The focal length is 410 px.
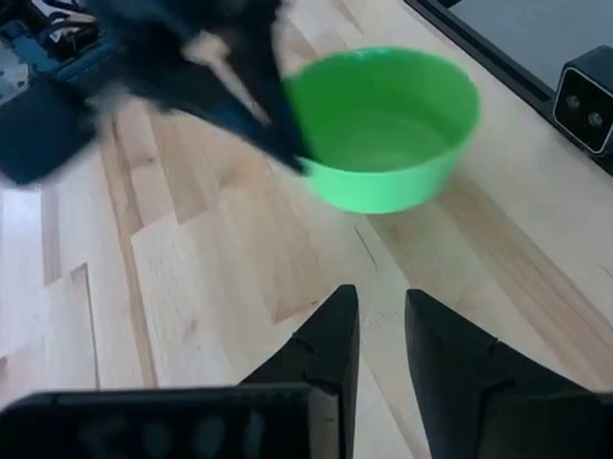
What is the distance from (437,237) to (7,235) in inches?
16.05

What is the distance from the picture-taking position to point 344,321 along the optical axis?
83mm

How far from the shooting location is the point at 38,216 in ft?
1.387

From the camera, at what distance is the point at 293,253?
293mm

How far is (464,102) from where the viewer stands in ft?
0.747

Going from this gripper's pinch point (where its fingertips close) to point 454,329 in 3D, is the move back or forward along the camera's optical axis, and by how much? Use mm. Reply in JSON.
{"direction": "back", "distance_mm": 30}

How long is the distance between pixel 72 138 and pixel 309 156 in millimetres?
101

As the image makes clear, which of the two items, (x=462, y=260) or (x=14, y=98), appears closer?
(x=14, y=98)

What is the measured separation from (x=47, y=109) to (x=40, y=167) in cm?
2.2

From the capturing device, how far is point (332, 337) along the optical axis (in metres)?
0.076

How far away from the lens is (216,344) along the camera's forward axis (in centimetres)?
28.1

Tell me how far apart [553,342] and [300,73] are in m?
0.203

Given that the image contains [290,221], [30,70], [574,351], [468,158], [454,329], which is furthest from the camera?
[30,70]

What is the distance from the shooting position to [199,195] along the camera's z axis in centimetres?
35.6

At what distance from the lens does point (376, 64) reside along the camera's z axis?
251mm

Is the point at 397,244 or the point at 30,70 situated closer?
the point at 397,244

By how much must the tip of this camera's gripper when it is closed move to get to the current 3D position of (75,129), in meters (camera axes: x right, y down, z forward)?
(-0.107, -0.058, 0.055)

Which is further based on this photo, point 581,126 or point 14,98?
point 581,126

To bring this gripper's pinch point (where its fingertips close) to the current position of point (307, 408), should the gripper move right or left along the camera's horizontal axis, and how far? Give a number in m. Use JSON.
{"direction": "left", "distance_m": 0.021}

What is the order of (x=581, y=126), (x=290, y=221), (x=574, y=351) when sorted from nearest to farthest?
(x=574, y=351), (x=581, y=126), (x=290, y=221)

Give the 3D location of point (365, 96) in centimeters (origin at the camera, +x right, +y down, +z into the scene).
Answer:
(3.8, -8.5, 26.2)

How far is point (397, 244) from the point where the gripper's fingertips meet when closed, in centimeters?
16.3

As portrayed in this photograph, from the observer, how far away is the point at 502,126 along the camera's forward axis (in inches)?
10.97

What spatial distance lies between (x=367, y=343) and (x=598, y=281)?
0.133m

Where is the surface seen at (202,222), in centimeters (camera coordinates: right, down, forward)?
(-8.2, -0.6, 34.0)

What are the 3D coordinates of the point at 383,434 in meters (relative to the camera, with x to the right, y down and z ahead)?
(0.041, 0.110, 0.216)

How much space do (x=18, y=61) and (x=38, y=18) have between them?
0.260 feet
